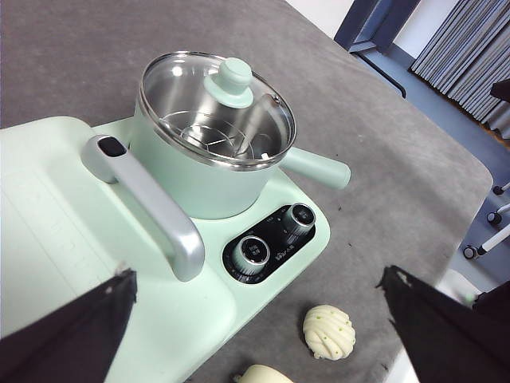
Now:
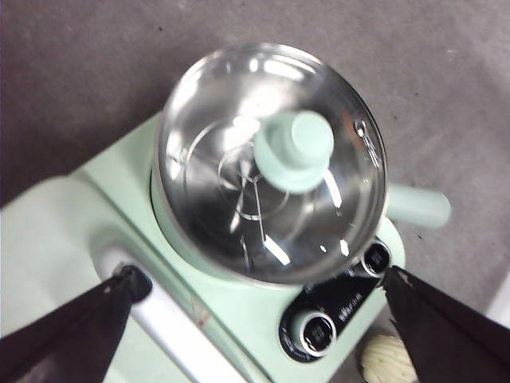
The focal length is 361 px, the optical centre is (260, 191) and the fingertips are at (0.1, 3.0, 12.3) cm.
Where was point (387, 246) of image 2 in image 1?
[312, 209]
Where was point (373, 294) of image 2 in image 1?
[303, 248]
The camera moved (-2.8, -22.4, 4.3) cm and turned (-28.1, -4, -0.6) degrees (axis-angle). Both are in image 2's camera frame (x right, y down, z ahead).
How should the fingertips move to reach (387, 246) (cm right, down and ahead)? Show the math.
Match in image 1: (312, 209)
Lens distortion: small
Without the rotation = (312, 209) rotated by (28.1, 4, 0.6) degrees = (346, 20)
Parallax in y = 20 − 246 = -226 px
Pixels from centre = 20 − 191 = -171 px
Depth = (focal length × move down − pixels from centre × move ahead) / parallax = (361 × (-22.4) − (-171) × 4.3) / (-226) = (-8086.4 − (-735.3)) / (-226) = -7351.1 / (-226) = 32.5 cm
Right of the camera = (x − centre x) × depth / focal length = (387 − 260) × 32.5 / 361 = 11.4 cm
Down from the camera = (y − centre y) × depth / focal length = (246 − 191) × 32.5 / 361 = 5.0 cm
Offset = (right, down, depth) − fingertips = (11.4, 5.0, 32.5) − (0.1, 3.0, 12.3) = (11.3, 2.0, 20.2) cm
Is that point where the fingertips would close? no
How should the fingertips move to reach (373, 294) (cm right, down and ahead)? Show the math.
Match in image 1: (303, 248)
Lens distortion: small
Without the rotation = (303, 248) rotated by (28.1, 4, 0.6) degrees = (332, 66)
Parallax in y = 66 − 294 = -228 px
Pixels from centre = 66 − 191 = -125 px
Depth = (focal length × move down − pixels from centre × move ahead) / parallax = (361 × (-22.4) − (-125) × 4.3) / (-228) = (-8086.4 − (-537.5)) / (-228) = -7548.9 / (-228) = 33.1 cm
Right of the camera ≈ 10.2 cm
Down from the camera ≈ 9.4 cm
Offset = (right, down, depth) − fingertips = (10.2, 9.4, 33.1) − (0.1, 3.0, 12.3) = (10.1, 6.4, 20.8) cm
Is that point where the fingertips would close? no
